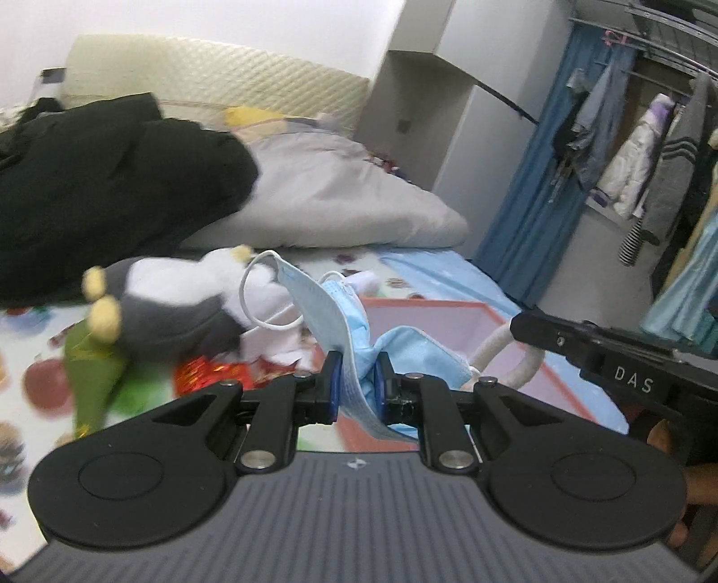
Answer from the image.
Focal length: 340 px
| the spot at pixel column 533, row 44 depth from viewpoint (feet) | 5.1 |
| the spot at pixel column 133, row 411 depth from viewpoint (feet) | 1.0 |
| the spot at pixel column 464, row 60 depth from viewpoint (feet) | 4.9 |
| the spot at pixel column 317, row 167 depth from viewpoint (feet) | 3.5 |
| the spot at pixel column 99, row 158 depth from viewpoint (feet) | 1.4 |
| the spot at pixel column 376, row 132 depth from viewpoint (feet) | 6.8 |
